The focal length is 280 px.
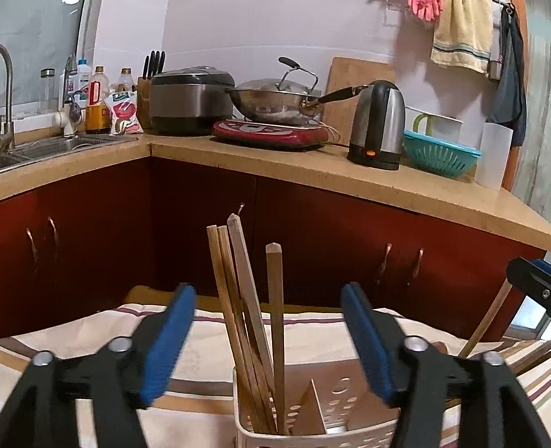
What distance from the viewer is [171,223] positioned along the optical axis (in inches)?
32.93

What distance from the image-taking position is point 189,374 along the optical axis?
32.7 centimetres

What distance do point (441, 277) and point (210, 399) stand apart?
536 millimetres

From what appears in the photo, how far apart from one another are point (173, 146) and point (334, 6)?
0.887 m

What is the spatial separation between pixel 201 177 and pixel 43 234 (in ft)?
1.439

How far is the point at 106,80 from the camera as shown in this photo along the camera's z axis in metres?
0.879

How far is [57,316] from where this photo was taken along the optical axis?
21.29 inches

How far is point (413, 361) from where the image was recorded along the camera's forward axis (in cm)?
6.9

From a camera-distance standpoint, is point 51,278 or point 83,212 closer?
point 51,278

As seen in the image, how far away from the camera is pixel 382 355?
0.248 feet

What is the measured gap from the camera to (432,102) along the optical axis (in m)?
0.905

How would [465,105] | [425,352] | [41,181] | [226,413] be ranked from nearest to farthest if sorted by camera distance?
[425,352]
[226,413]
[41,181]
[465,105]

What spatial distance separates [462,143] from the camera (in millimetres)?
906

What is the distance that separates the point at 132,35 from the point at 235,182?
3.657 ft

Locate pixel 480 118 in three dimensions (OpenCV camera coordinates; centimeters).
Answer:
(80.1, -40.2, 84.0)

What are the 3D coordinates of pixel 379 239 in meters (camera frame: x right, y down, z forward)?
(0.226, 0.034, 0.590)

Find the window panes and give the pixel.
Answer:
[2, 12]

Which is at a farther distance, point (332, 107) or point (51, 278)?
point (332, 107)
